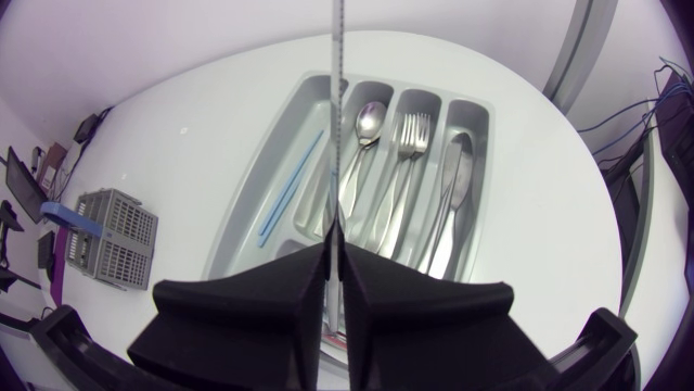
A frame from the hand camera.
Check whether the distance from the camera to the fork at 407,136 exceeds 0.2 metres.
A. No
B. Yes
B
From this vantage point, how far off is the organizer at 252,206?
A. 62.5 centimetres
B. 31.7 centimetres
B
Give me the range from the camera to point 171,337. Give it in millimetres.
29 millimetres
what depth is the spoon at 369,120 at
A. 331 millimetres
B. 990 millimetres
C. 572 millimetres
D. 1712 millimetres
A
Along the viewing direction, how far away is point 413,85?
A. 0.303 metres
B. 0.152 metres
A
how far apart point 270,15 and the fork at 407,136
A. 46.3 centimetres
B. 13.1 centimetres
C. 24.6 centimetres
A
